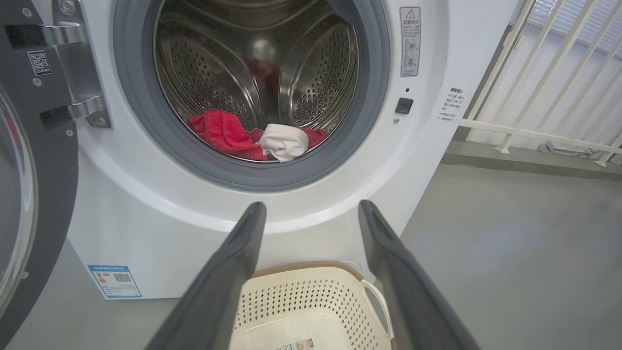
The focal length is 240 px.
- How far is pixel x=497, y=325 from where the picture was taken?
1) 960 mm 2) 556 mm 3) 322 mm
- 2
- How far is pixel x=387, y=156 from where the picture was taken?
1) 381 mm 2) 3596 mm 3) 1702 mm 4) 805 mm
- 1
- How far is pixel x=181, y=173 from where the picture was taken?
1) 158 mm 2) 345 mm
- 2
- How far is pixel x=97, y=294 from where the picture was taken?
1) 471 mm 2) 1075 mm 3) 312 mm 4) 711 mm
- 1
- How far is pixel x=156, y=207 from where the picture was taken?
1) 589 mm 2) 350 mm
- 2
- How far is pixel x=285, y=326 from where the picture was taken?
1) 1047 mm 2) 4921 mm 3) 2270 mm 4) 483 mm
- 4
